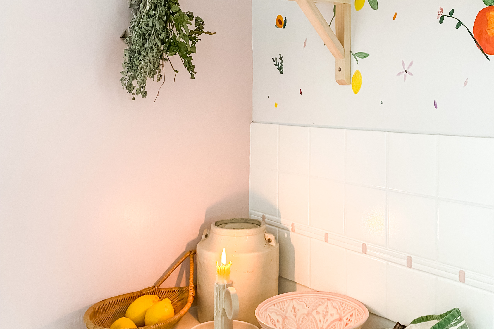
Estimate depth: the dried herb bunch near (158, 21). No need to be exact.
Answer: About 166 centimeters
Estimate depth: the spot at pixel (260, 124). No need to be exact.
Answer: About 199 centimeters
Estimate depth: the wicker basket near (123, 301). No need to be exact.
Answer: About 176 centimeters
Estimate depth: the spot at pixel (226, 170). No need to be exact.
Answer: About 197 centimeters
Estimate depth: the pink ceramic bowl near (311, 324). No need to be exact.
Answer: About 169 centimeters
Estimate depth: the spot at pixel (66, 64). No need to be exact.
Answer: About 169 centimeters
